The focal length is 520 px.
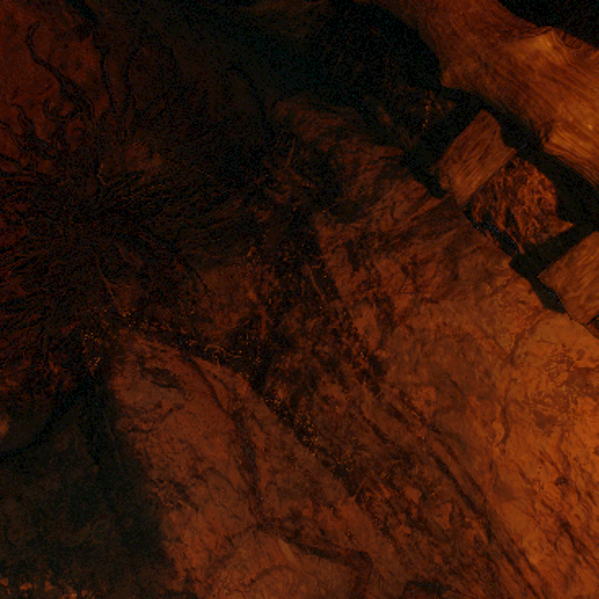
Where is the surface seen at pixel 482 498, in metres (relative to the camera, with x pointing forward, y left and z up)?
(2.58, -0.88, -0.91)

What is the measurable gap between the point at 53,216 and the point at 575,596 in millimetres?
2994

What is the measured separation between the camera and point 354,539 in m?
3.10

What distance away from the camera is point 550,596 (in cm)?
242

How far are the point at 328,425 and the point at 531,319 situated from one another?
1.28 m

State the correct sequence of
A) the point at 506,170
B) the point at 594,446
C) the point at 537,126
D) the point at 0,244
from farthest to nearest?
the point at 0,244 → the point at 506,170 → the point at 594,446 → the point at 537,126

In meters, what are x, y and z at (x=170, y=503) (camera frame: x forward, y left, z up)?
(3.93, 0.84, -1.32)

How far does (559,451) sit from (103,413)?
2.90 meters

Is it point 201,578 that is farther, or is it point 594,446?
point 201,578

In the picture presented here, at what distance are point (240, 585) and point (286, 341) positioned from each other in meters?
1.63

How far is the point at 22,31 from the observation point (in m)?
2.33

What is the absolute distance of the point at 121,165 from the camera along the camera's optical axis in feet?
9.72

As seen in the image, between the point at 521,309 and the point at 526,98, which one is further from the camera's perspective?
the point at 521,309

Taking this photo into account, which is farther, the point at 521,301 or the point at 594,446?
the point at 521,301

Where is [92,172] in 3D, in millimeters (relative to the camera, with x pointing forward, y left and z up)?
(2893, 1115, 713)

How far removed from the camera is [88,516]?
3.91 metres

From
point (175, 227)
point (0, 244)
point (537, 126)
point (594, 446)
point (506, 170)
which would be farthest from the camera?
point (175, 227)

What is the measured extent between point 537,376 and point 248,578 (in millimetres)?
2362

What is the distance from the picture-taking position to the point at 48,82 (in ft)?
8.21

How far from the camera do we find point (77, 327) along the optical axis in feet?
10.7

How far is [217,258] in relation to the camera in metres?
3.36

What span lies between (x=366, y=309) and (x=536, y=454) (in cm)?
107

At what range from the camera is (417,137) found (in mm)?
2881
